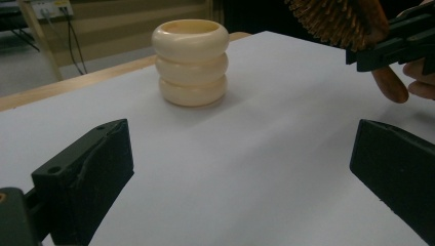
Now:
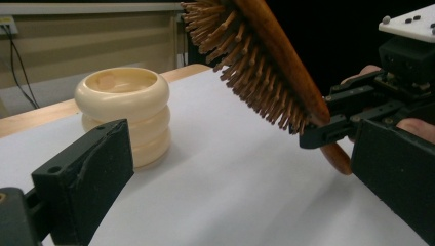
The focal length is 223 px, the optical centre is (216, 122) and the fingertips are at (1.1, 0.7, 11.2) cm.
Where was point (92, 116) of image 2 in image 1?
[166, 55]
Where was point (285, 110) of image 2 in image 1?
[348, 26]
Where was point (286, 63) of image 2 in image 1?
out of view
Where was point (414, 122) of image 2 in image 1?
out of view
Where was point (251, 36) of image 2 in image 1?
out of view
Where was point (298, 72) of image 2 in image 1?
out of view
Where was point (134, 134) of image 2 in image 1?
[197, 75]
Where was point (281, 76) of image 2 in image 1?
out of view
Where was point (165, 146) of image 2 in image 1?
[222, 91]
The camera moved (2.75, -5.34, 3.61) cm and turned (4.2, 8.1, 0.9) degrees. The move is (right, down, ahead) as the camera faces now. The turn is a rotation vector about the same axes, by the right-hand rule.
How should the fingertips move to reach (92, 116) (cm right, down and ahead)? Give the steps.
Match in image 1: (166, 55)
Lens distortion: small
Without the rotation = (166, 55) rotated by (-4.2, -8.1, -0.9) degrees = (132, 71)
Disparity in y = 71 - 116 = -45 px
Pixels from centre = 71 - 122 = -51 px
Depth = (focal length · move down - pixels from centre · move ahead) / disparity = (223 · (-5.34) - (-51) · 3.61) / (-45) = (-1190.82 - (-184.11)) / (-45) = -1006.71 / (-45) = 22.4 cm
Right of the camera = (x - centre x) · depth / focal length = (92 - 216) · 22.4 / 223 = -12.5 cm
Down from the camera = (y - centre y) · depth / focal length = (116 - 122) · 22.4 / 223 = -0.6 cm
From the fingertips = (right, down, depth) - fingertips = (-12.5, -0.6, 22.4) - (1.1, 0.7, 11.2) = (-13.6, -1.3, 11.2) cm
Would the fingertips close on that exact spot? no
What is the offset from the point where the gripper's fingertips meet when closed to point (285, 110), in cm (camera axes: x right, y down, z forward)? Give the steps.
Match in image 1: (348, 26)
Lens distortion: small
Without the rotation = (348, 26) rotated by (-4.2, -8.1, -0.9) degrees = (304, 49)
Disparity in y = 49 - 110 = -61 px
Pixels from centre = 49 - 122 = -73 px
Depth = (focal length · move down - pixels from centre · move ahead) / disparity = (223 · (-5.34) - (-73) · 3.61) / (-61) = (-1190.82 - (-263.53)) / (-61) = -927.29 / (-61) = 15.2 cm
Right of the camera = (x - centre x) · depth / focal length = (285 - 216) · 15.2 / 223 = 4.7 cm
Down from the camera = (y - centre y) · depth / focal length = (110 - 122) · 15.2 / 223 = -0.8 cm
From the fingertips = (right, down, depth) - fingertips = (4.7, -0.8, 15.2) - (1.1, 0.7, 11.2) = (3.6, -1.5, 4.0) cm
Would the fingertips close on that exact spot? no
